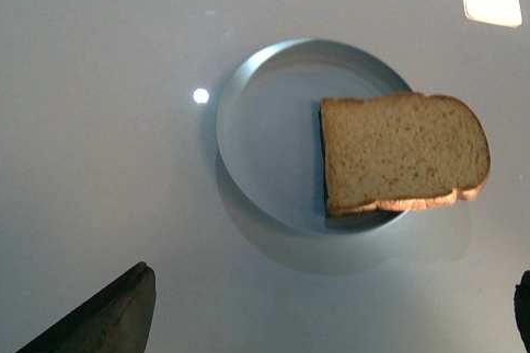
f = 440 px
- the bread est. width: 14.2 cm
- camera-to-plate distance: 40.0 cm
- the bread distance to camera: 37.9 cm
